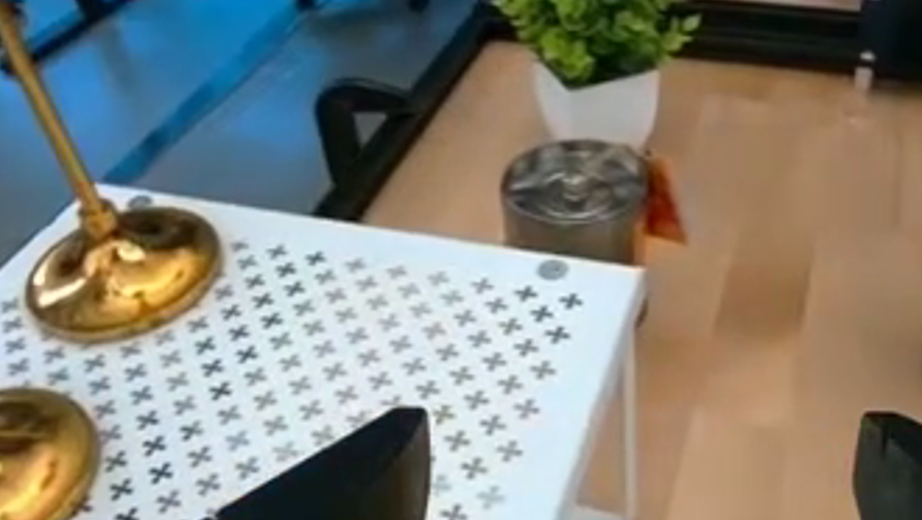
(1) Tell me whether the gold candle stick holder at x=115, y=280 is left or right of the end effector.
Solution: left
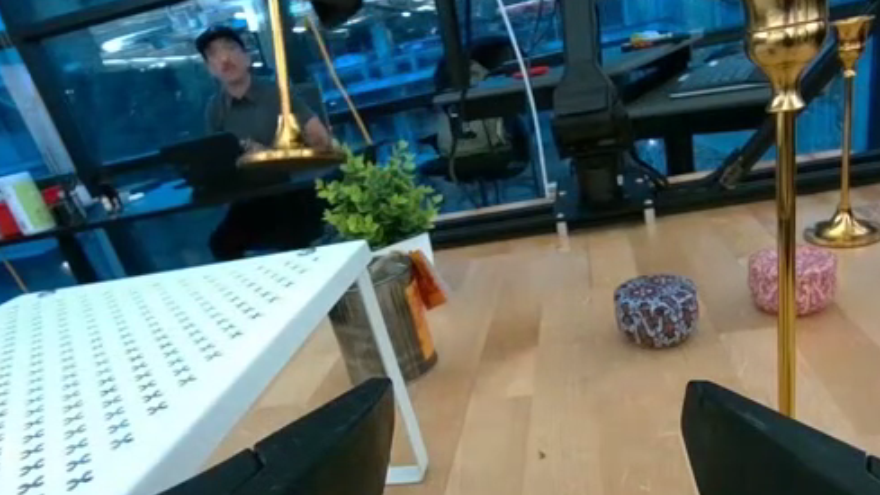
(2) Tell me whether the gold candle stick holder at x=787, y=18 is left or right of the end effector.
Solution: right
